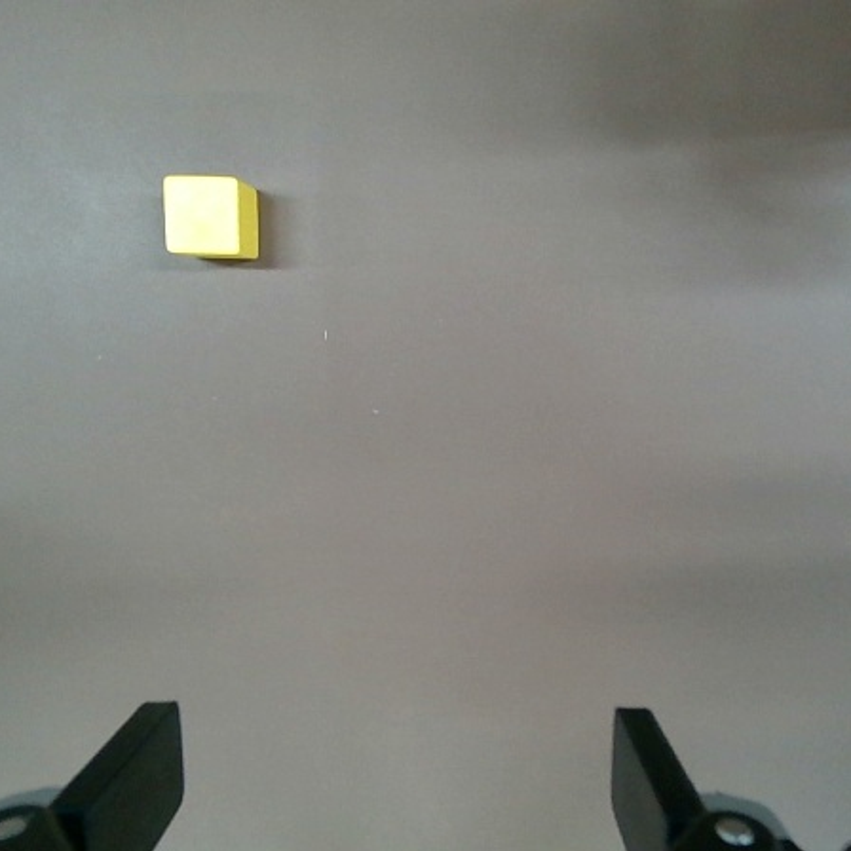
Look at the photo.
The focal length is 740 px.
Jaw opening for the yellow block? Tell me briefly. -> Looks like 60 millimeters.
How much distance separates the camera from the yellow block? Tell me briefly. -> Roughly 484 millimeters from the viewpoint.
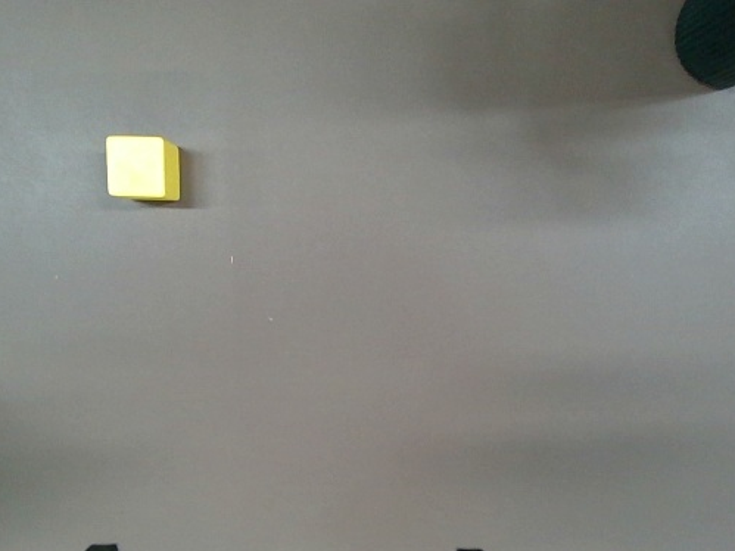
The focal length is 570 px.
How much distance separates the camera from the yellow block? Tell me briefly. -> Roughly 484 millimeters from the viewpoint.
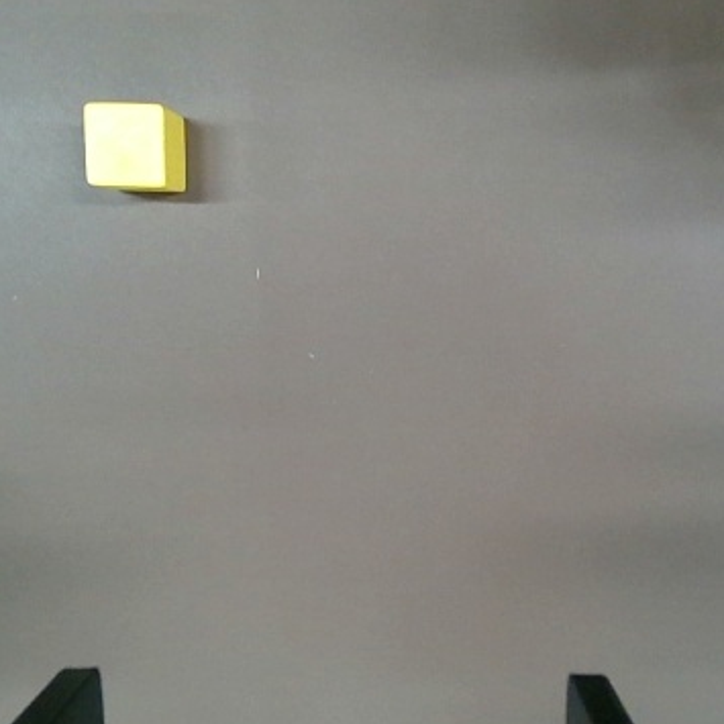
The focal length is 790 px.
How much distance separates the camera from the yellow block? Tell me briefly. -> Roughly 484 millimeters from the viewpoint.
